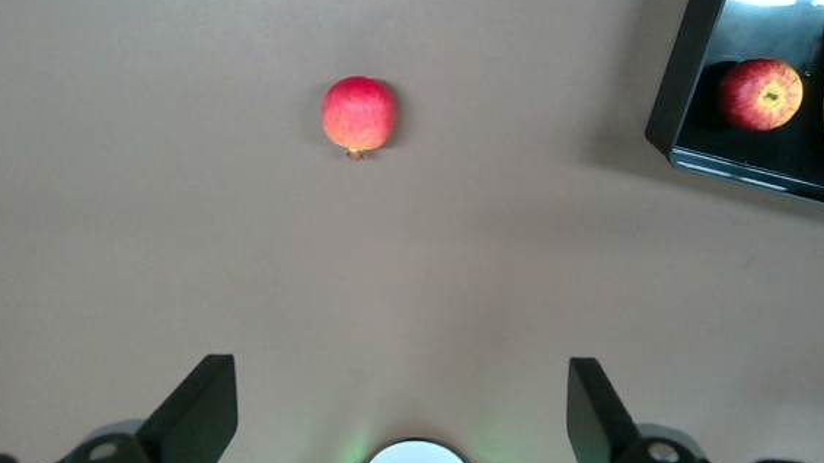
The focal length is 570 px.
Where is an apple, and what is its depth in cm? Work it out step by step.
Pixel: (760, 95)
Edges: (760, 60), (760, 131)
Size in the image = 131 - 60 = 71 px
Real size ≈ 7.0 cm
Distance from the camera = focal length × real size / size in the image = 570 × 7.0 / 71 = 56.2 cm
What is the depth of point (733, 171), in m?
0.630
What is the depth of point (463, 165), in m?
0.642
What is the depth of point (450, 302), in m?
0.682
